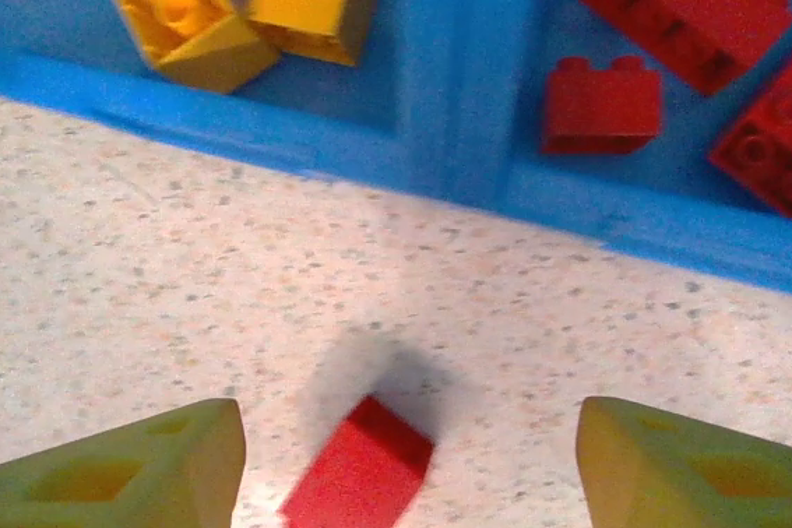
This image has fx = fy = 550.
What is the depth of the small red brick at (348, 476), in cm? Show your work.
Actual span ≈ 3.1 cm
Edges: (318, 455), (403, 515)
Span in pixels = √((403 - 318)² + (515 - 455)²) = 104 px
Distance from the camera = focal length · actual span / span in pixels = 550 · 3.1 / 104 = 16.4 cm
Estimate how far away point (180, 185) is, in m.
0.217
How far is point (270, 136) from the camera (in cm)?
15.0
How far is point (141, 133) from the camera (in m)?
0.180
